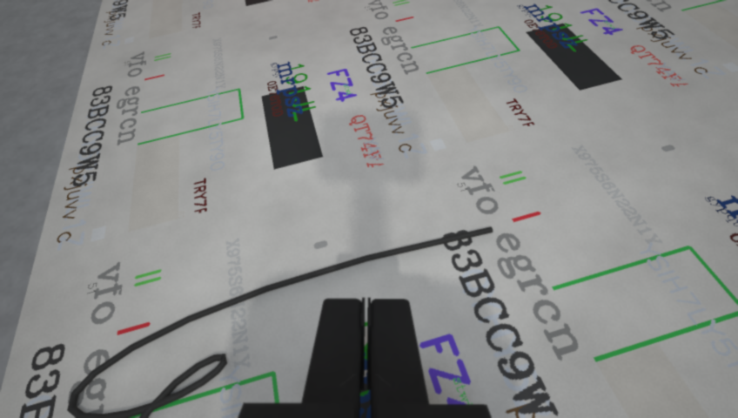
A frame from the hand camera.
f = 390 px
Do you think point <566, 282> or point <434, 59> is closer to the camera?
=> Point <566, 282> is the nearer one.
If I'm looking through this camera, how far away is point <670, 99>?
=> Looks like 9.5 inches.
Which one is more in the foreground, point <320, 14> or point <430, 386>?
=> That would be point <430, 386>.
Which of the two, point <11, 162> or point <121, 347>, is further from the camera?
=> point <11, 162>
Distance from point <434, 59> to point <121, 347>?
=> They're about 10.2 inches apart.
Calculate the distance from point <430, 386> to point <670, 99>.
=> That's roughly 9.0 inches.
